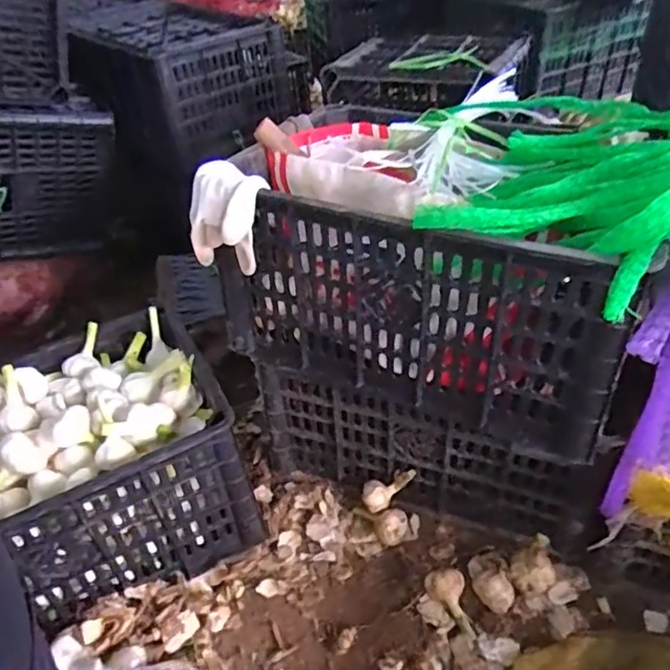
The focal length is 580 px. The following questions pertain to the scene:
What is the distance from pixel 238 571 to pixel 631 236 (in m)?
0.585

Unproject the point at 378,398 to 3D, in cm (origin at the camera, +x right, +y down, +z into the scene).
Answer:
(5.1, 7.5, 67.8)

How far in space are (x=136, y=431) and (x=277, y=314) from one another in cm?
20.4

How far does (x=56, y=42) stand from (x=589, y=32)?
1.059 m

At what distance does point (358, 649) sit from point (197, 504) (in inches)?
9.89

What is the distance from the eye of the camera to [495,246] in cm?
48.2

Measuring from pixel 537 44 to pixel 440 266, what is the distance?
907 mm

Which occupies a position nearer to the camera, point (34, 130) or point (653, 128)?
point (653, 128)

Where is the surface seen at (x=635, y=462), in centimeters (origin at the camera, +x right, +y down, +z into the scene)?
(28.5, 12.1, 54.7)

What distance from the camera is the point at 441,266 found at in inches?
20.53

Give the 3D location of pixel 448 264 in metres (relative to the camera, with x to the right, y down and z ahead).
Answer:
(0.101, -0.063, 0.517)

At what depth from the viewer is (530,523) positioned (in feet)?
2.363

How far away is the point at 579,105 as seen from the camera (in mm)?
674

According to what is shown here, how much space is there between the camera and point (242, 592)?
71.6cm

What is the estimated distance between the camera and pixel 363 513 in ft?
2.578

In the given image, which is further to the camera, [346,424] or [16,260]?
[16,260]

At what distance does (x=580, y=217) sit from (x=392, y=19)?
3.761 ft

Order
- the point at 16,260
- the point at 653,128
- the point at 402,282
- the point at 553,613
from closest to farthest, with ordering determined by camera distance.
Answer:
the point at 402,282 → the point at 653,128 → the point at 553,613 → the point at 16,260

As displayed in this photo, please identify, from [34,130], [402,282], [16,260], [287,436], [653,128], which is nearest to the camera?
[402,282]

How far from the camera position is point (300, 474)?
0.844 m

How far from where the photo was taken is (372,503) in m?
0.772

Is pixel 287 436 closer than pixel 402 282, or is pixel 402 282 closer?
pixel 402 282

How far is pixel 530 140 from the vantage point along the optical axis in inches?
24.34
